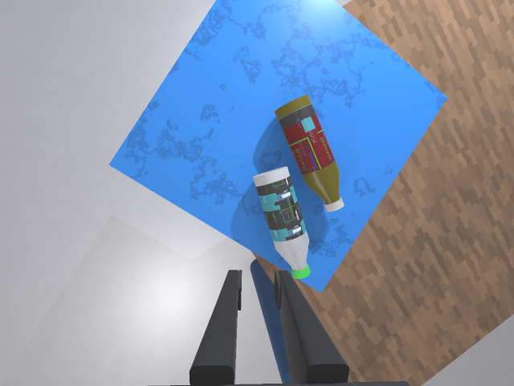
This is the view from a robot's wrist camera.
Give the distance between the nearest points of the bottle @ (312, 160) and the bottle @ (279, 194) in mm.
18

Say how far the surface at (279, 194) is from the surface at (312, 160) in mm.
71

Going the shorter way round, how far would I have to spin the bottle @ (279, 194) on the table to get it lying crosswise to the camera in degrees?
72

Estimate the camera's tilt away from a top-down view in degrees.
9

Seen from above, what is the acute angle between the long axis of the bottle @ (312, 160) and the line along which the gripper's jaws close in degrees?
63

